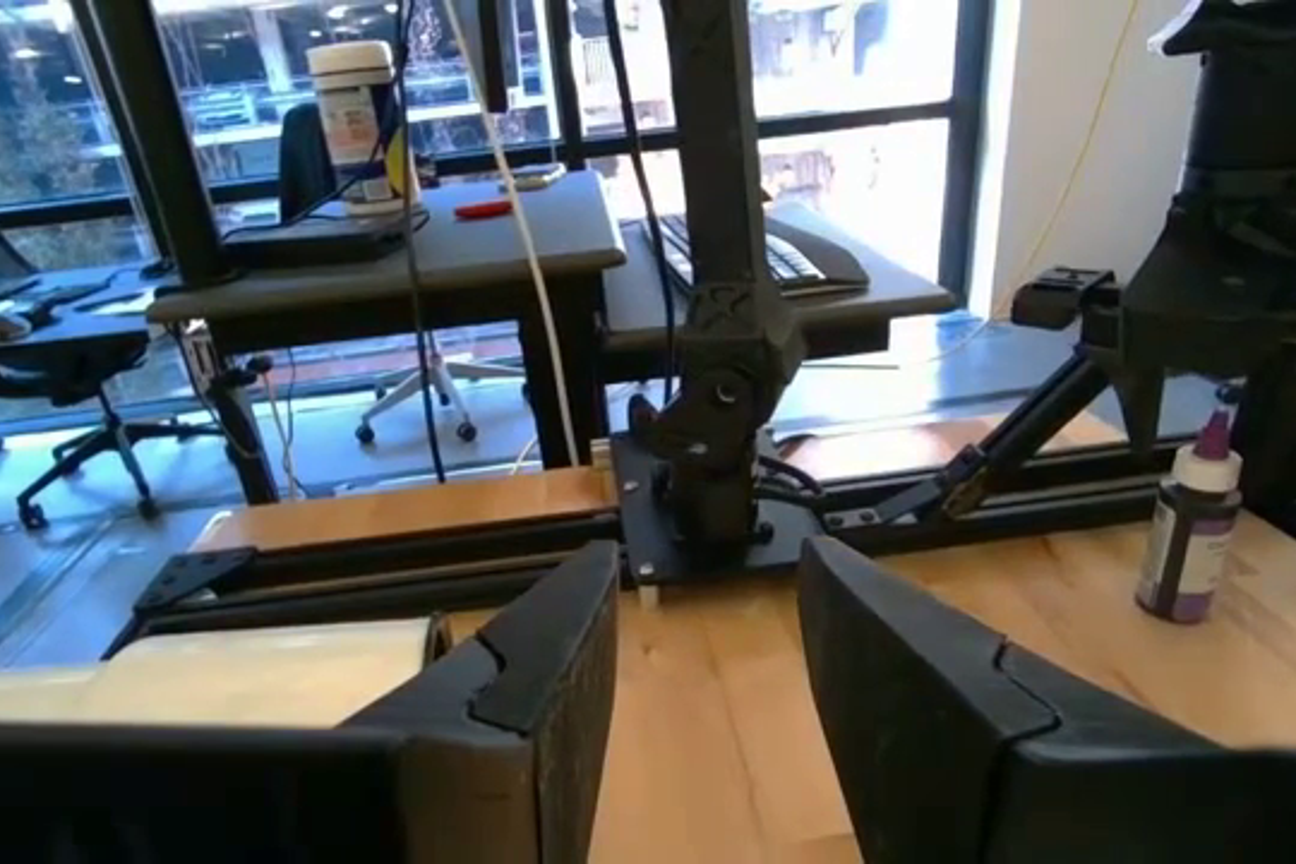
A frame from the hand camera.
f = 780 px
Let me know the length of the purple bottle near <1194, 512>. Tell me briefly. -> Best guess, 11.8 centimeters.
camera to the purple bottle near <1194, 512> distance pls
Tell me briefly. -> Roughly 40.1 centimeters from the viewpoint.
